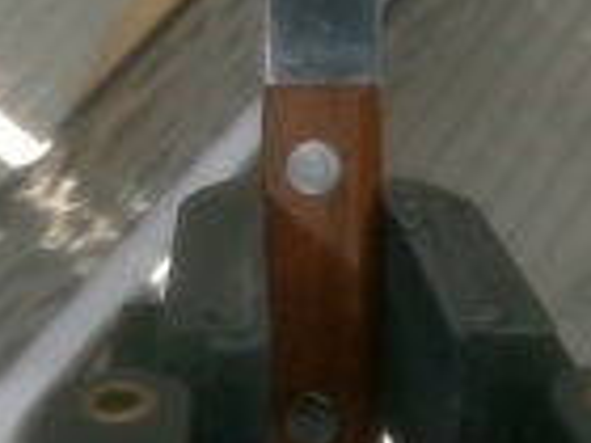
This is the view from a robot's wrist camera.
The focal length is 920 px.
Of the spot at pixel (2,27) and the spot at pixel (550,432), the lower depth value goes to the spot at pixel (550,432).
As far as I can tell, the spot at pixel (356,35) is 88 millimeters from the camera.
Between the spot at pixel (331,158) and the spot at pixel (588,166), the object deeper in the scene is the spot at pixel (588,166).
Of the spot at pixel (386,381) and the spot at pixel (204,149), the camera is closer to the spot at pixel (386,381).
The Euclidean distance from the spot at pixel (2,27) to the spot at pixel (331,158) measures 221 millimeters.
